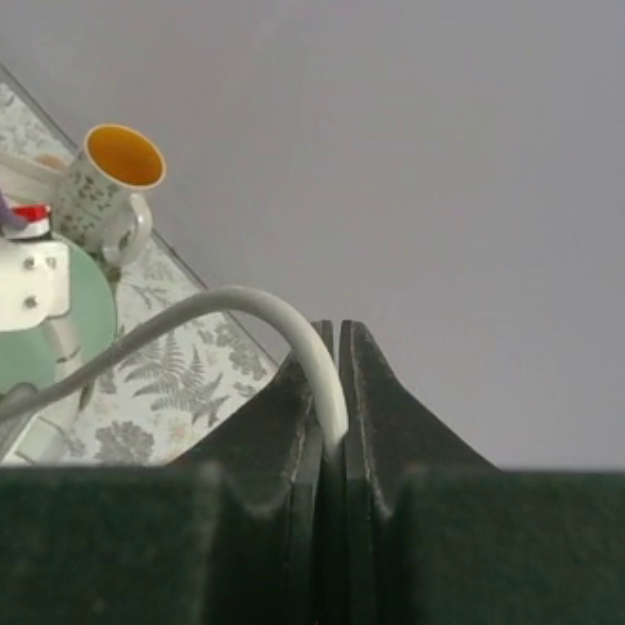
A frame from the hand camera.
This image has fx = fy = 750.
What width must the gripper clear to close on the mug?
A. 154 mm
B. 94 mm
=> B
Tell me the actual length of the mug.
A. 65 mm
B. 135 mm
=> B
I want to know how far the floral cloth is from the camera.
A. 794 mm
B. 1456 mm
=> A
